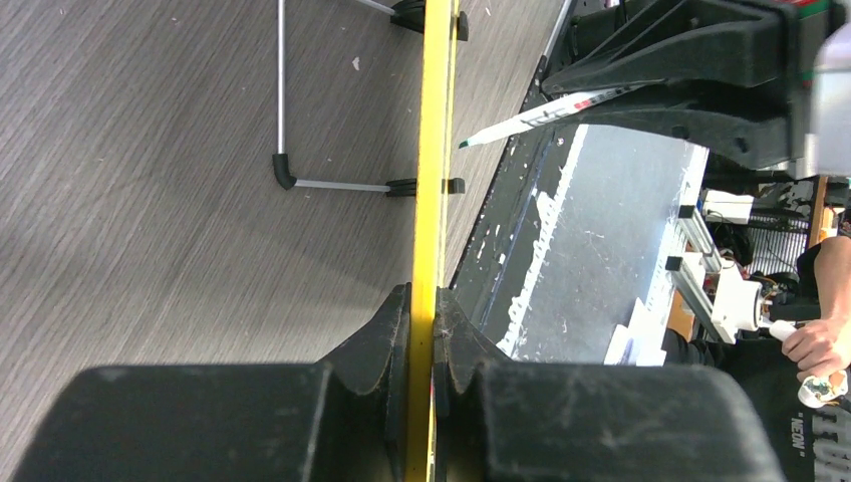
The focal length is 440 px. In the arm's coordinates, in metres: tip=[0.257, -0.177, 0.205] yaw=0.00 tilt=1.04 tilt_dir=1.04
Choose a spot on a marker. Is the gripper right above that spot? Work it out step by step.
Marker: at (574, 102)
Where the gripper would land: (237, 263)
Error right in the image ≈ 0.122 m
Error up in the image ≈ 0.092 m
Image right, in the arm's axes = (cos(yaw), sin(yaw)) = (cos(0.00), sin(0.00)) = (1.000, 0.000)
Image up, in the arm's axes = (-sin(yaw), cos(yaw)) = (0.000, 1.000)
Move = error right × image right + error up × image up = 0.122 × (1.000, 0.000) + 0.092 × (0.000, 1.000) = (0.122, 0.092) m
Target = tip + move = (0.257, -0.177) + (0.122, 0.092) = (0.379, -0.085) m
Distance to move = √(0.122² + 0.092²) = 0.153 m
Lined up (within 0.02 m)? 0.153 ≥ 0.02, so no
